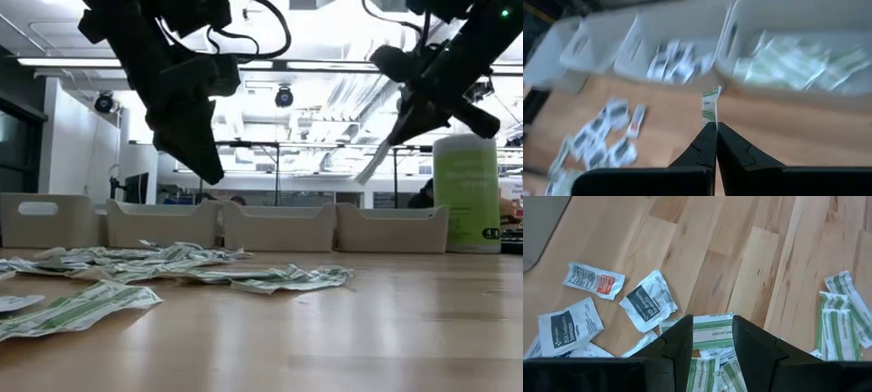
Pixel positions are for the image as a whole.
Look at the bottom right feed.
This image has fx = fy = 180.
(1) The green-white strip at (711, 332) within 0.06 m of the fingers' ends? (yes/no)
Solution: No
